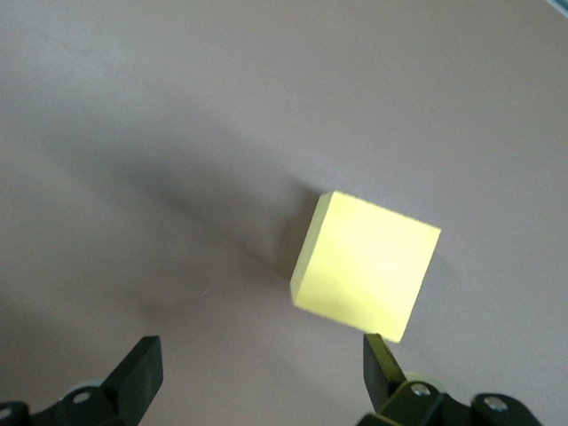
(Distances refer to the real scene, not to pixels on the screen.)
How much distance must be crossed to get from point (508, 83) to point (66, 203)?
1.022 feet

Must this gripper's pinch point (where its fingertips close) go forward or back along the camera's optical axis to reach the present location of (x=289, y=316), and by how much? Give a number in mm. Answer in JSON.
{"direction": "forward", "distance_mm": 68}

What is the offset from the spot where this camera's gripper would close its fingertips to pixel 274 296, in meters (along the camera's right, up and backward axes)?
(0.003, 0.004, -0.067)

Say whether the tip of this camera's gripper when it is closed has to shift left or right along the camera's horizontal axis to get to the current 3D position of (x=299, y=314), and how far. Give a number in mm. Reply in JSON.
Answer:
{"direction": "right", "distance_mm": 20}

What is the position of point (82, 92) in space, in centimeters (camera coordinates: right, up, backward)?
(-13.6, 8.1, -22.6)

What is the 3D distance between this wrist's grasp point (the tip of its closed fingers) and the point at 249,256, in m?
0.075

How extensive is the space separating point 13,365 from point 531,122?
0.387 m

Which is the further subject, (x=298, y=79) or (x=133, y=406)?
(x=298, y=79)

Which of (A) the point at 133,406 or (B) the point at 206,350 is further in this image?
(B) the point at 206,350

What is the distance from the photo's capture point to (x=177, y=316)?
22.9 cm

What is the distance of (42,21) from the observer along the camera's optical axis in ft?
0.737

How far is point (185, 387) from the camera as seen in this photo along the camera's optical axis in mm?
230

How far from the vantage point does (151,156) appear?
0.747 feet

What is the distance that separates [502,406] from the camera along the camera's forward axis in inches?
3.65

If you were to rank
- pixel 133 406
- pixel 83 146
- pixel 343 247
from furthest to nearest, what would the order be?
pixel 83 146 → pixel 343 247 → pixel 133 406

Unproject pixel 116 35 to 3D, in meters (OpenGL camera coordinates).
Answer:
(-0.113, 0.119, -0.226)

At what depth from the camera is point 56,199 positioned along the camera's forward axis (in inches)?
8.90

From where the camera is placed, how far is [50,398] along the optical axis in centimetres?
22.7

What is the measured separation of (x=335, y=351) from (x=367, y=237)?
0.329ft

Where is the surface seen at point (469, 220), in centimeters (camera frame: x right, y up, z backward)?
(12.6, -0.4, -23.5)

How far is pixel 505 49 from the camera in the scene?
235 millimetres

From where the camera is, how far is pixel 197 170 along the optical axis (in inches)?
9.01

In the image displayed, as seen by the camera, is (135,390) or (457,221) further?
(457,221)

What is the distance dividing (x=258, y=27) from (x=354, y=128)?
0.093m

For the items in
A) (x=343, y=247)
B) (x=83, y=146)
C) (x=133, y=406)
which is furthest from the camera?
(x=83, y=146)

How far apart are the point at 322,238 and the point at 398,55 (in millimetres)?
145

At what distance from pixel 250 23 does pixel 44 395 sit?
28.4 centimetres
